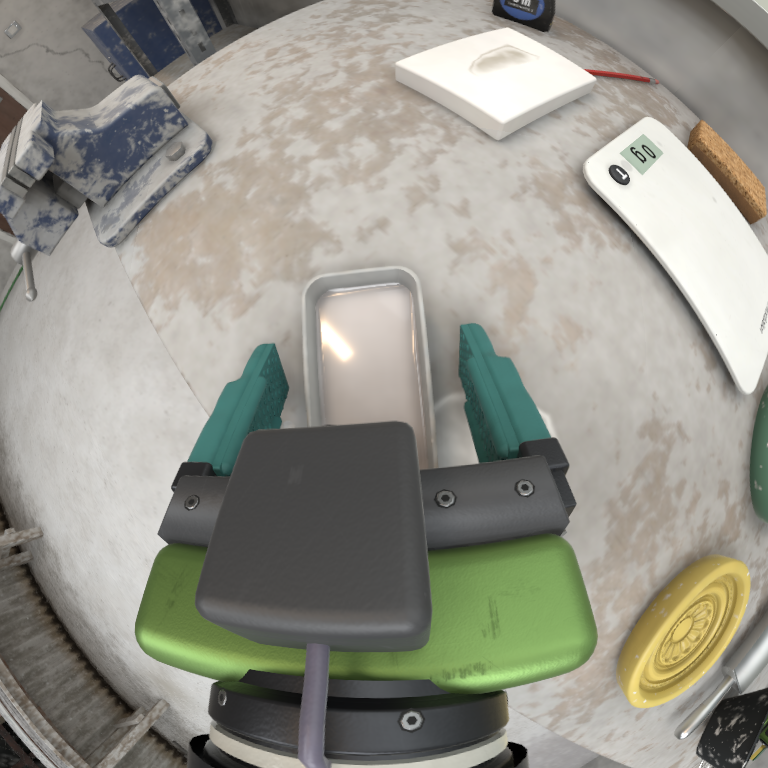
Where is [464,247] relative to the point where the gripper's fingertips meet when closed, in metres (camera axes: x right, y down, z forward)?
(0.055, -0.068, 0.026)

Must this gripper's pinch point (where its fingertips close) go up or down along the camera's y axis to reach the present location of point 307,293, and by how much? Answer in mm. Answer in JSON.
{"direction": "up", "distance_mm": 29}

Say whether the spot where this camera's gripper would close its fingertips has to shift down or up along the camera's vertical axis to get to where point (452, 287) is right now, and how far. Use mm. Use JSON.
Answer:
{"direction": "up", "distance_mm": 42}

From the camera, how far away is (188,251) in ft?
0.642

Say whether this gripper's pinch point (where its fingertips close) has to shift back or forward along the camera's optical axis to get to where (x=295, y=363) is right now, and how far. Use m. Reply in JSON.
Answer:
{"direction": "forward", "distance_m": 0.025}

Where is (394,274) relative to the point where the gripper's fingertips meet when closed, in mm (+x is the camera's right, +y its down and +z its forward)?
(12, -38, -10)

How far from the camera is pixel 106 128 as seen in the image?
137 mm

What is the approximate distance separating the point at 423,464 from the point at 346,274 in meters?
0.093

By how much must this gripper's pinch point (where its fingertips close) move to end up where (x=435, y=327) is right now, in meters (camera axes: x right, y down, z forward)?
(0.035, -0.018, 0.022)

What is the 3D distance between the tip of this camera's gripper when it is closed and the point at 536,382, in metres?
0.095

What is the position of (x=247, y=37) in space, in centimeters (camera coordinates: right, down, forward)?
(-16.9, -43.0, 22.8)

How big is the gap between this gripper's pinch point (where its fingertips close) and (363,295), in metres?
0.030

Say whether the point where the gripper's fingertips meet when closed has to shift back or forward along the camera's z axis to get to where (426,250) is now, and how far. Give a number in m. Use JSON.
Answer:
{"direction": "forward", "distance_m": 0.027}

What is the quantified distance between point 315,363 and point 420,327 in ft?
0.165

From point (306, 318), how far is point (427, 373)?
5.8 centimetres

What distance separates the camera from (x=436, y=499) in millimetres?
67

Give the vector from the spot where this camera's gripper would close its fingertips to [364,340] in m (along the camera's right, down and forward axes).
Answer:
(-0.002, -0.008, -0.003)

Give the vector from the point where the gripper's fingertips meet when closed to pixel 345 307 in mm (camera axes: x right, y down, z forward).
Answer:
(-11, -24, -1)

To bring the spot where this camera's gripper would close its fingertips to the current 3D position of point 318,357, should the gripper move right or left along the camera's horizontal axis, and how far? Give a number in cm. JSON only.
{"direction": "left", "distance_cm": 2.4}

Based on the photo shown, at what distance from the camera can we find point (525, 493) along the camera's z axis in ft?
0.212
